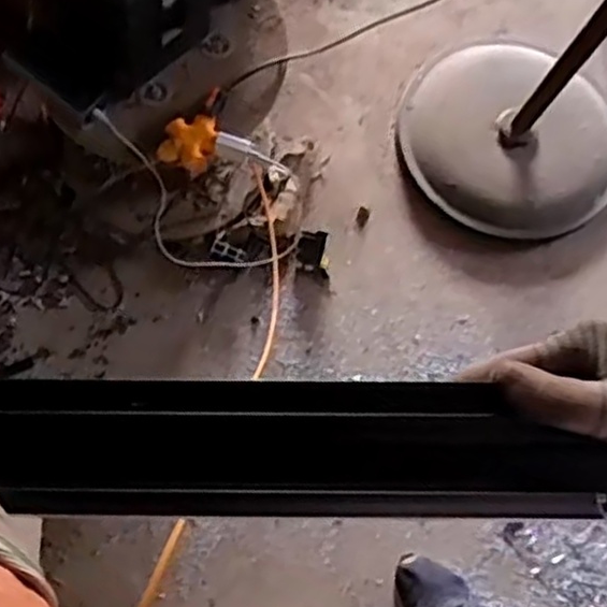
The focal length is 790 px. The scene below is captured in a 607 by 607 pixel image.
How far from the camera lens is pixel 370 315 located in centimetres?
146.6

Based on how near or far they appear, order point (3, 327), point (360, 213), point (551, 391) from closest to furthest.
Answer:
point (551, 391) < point (3, 327) < point (360, 213)

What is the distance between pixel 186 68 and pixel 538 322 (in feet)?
2.567

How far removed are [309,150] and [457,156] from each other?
0.883 ft

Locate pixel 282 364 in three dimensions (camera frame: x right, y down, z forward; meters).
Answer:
(-0.041, 0.109, 1.416)

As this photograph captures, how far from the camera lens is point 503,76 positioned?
162.8 cm

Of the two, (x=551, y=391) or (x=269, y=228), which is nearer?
(x=551, y=391)

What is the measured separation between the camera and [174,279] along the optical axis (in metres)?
1.412

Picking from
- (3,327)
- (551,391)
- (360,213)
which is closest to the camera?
(551,391)

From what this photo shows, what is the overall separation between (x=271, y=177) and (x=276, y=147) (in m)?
0.103

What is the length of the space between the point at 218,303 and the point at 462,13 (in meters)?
0.780

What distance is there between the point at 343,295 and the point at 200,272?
0.865 feet

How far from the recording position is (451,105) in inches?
61.84

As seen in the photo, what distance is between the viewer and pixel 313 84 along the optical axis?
1601 mm

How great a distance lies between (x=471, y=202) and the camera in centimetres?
150.4

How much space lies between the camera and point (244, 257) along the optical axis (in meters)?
1.431

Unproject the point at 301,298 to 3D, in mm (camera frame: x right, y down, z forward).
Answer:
(-8, -9, 1453)

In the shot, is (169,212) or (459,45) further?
(459,45)

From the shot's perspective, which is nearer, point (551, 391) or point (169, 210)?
point (551, 391)

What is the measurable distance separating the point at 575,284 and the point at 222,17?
2.673ft

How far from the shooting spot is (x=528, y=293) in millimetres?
1526

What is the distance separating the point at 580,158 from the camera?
155.6cm

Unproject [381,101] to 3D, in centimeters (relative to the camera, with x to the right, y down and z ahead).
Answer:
(14.7, -39.3, 159.5)
